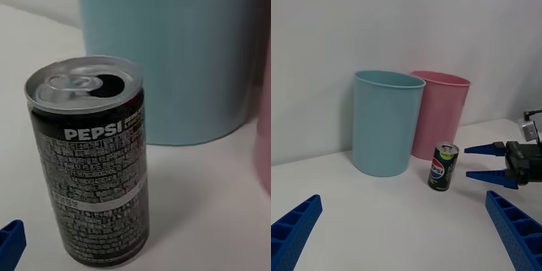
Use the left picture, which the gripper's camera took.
The length of the can near (97,173) is about 114 mm.
The can near (97,173) has a width of 49 mm.
The can near (97,173) sits 156 mm from the camera.
